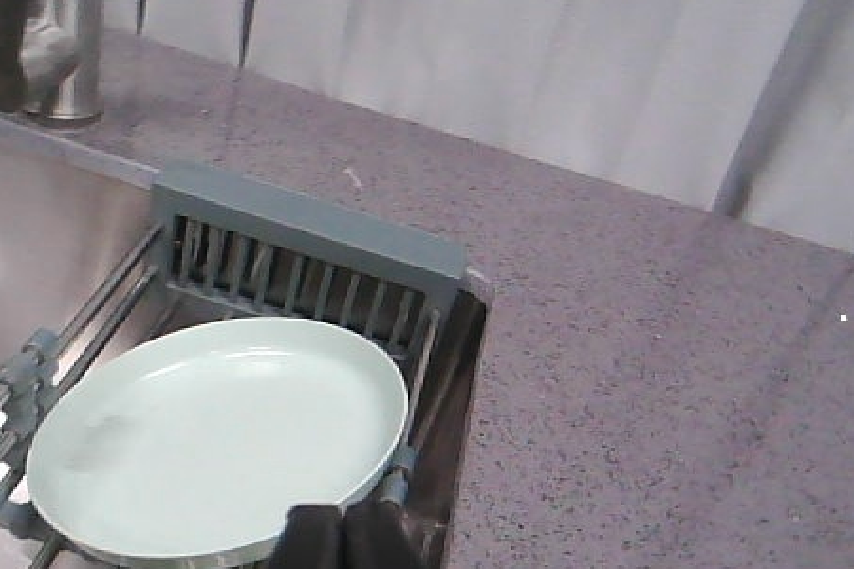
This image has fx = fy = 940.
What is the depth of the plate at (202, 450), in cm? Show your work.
Physical size ≈ 17.7 cm
Edges: (49, 522), (391, 362)
Apparent size = √((391 − 49)² + (522 − 362)²) = 378 px
Distance from the camera = focal length × physical size ÷ apparent size = 940 × 17.7 ÷ 378 = 44.0 cm
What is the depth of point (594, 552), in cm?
39.7
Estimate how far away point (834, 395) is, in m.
0.525
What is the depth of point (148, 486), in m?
0.447
